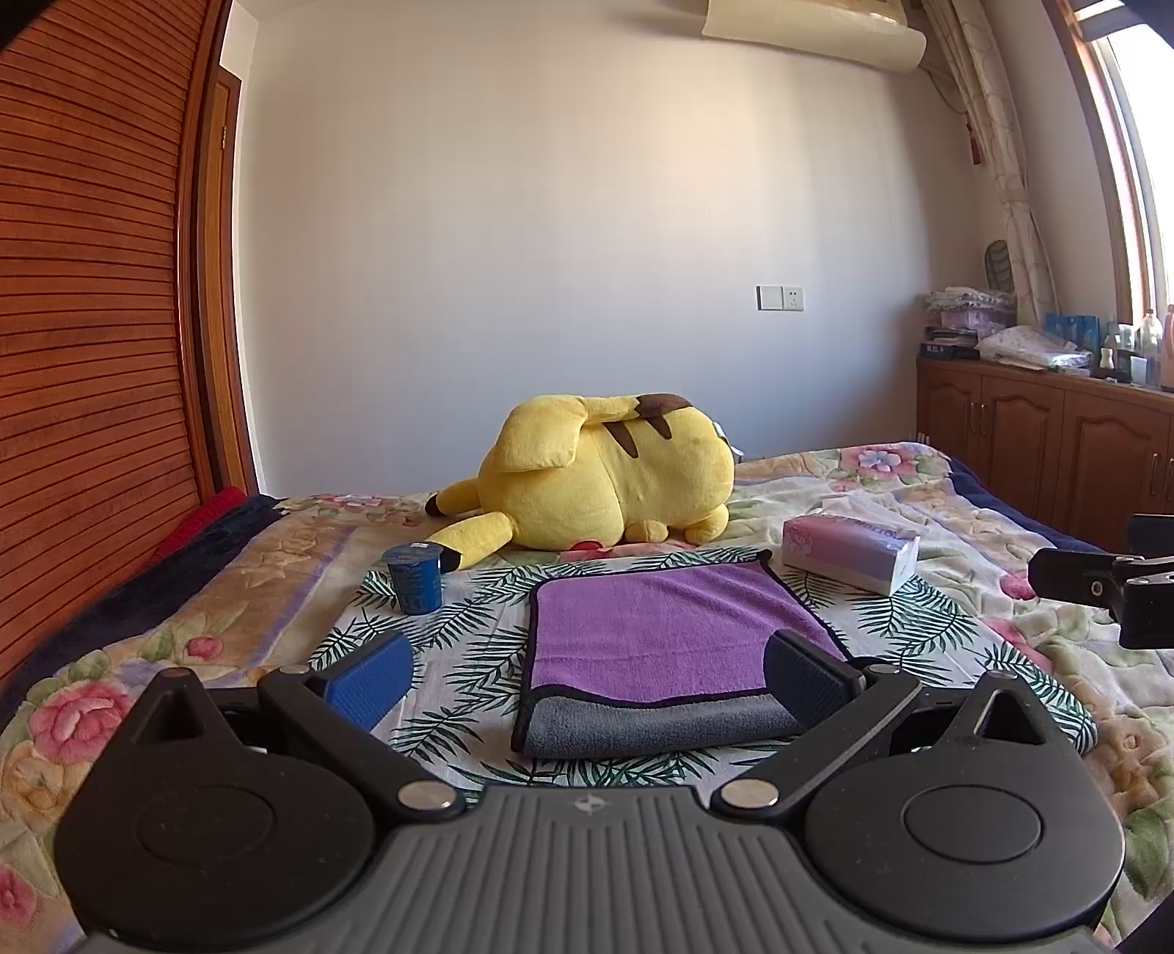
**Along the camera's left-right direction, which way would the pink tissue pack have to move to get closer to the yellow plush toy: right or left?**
left

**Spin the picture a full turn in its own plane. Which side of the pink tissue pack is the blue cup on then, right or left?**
left

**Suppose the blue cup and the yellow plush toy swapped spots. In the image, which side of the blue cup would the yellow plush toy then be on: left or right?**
left

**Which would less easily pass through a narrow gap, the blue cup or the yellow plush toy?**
the yellow plush toy

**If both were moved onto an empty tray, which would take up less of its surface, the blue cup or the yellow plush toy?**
the blue cup

